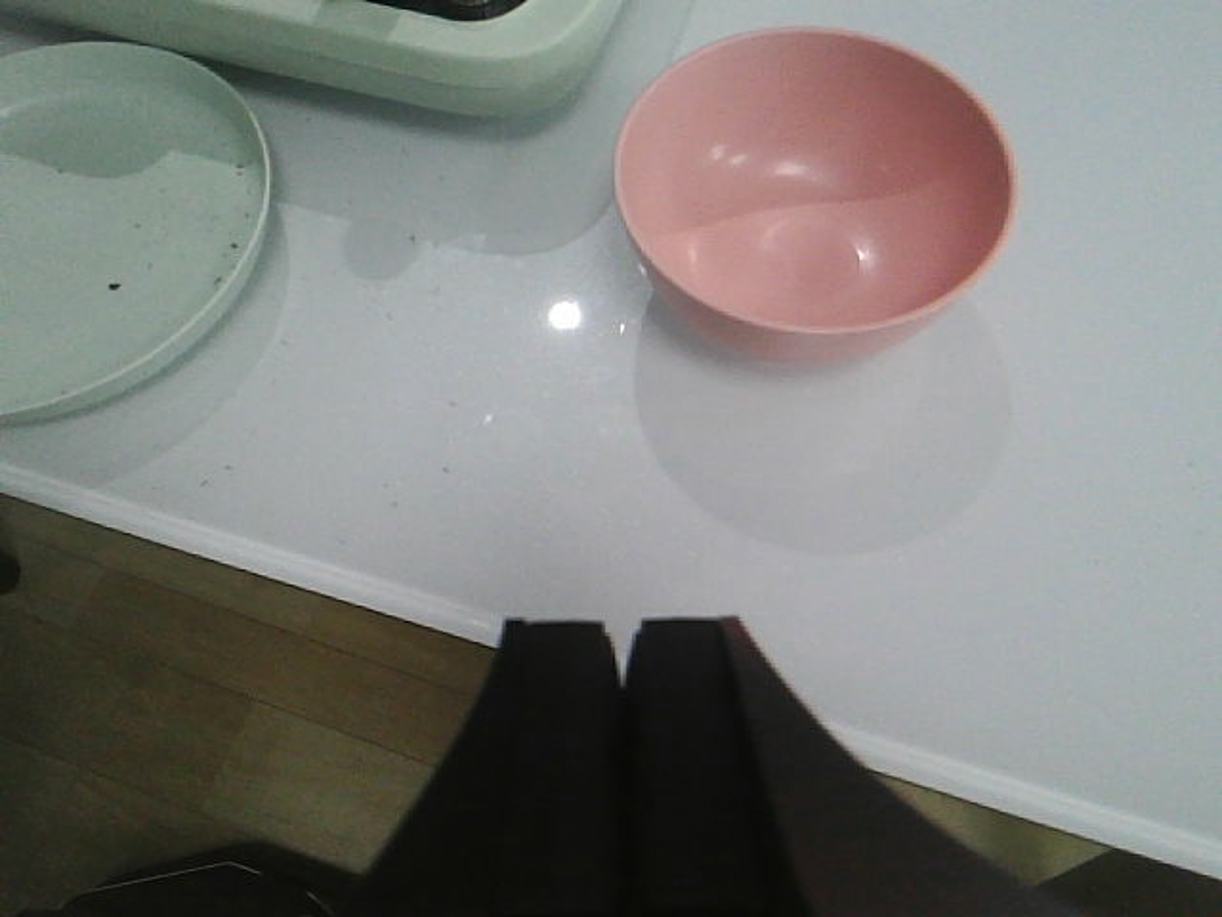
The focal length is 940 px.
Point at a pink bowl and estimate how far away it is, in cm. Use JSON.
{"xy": [816, 186], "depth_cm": 35.6}
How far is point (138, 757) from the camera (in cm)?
107.2
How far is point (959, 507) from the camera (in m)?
0.325
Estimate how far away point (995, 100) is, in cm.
41.2
